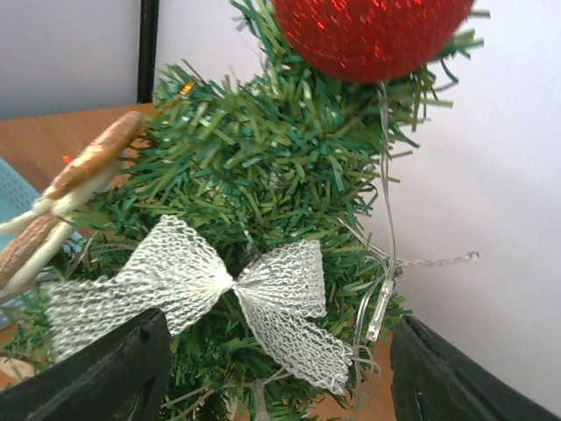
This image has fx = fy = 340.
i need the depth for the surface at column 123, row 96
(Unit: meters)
Approximately 0.845 m.

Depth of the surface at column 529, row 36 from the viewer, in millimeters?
That's 349 mm.

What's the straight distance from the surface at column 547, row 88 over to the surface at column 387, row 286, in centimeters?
~35.0 cm

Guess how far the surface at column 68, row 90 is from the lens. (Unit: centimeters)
74.8 cm, roughly.

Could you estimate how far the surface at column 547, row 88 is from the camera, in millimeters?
Maybe 354 mm.

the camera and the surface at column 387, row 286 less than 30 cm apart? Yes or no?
yes

